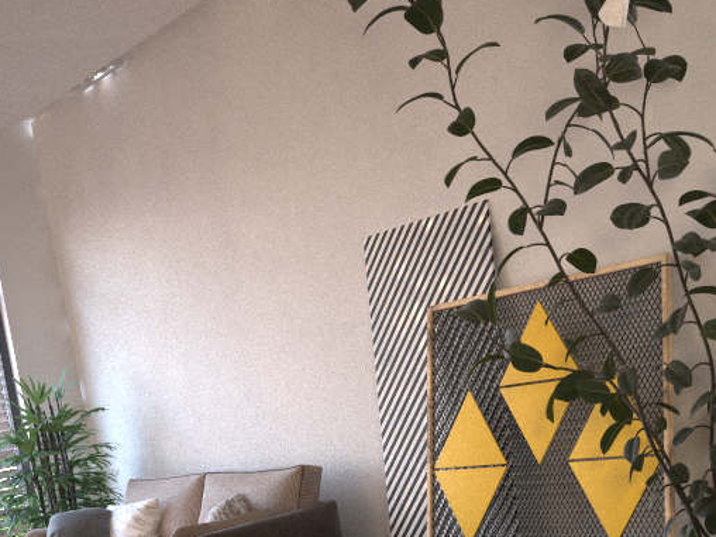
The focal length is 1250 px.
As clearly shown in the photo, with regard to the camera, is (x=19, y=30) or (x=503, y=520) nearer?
(x=503, y=520)

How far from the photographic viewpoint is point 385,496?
6.53 meters

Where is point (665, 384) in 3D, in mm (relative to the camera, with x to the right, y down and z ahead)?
(1184, 438, 4713)

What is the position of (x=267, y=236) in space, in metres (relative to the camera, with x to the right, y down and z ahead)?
(-0.51, -0.17, 7.20)

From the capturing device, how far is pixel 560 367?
481 centimetres

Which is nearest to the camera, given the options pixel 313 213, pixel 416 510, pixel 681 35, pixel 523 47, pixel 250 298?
pixel 681 35

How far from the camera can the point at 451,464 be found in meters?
5.71

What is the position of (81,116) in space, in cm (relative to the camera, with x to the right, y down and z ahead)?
(-187, -101, 891)

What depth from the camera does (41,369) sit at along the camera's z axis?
926 centimetres

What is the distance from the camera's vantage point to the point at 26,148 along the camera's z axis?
375 inches

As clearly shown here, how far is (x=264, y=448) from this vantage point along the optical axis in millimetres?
7449

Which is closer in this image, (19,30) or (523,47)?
(523,47)

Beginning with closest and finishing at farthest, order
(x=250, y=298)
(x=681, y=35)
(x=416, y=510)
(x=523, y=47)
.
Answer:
(x=681, y=35) < (x=523, y=47) < (x=416, y=510) < (x=250, y=298)

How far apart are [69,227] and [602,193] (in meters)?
5.11

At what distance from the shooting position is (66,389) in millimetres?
8532

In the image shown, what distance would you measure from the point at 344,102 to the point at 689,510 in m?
3.01

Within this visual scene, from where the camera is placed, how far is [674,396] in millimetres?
4918

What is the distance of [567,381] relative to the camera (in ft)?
15.5

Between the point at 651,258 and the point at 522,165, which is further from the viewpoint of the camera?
the point at 522,165

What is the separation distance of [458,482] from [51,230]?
16.0ft

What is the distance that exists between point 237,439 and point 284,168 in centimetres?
176

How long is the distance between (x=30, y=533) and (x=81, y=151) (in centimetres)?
271

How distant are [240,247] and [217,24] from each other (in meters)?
1.25
